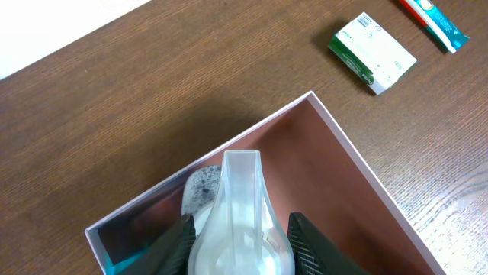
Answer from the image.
Sideways and up-down adjustment to point the claw at the teal Colgate toothpaste tube at (428, 14)?

235 mm to the right; 76 mm up.

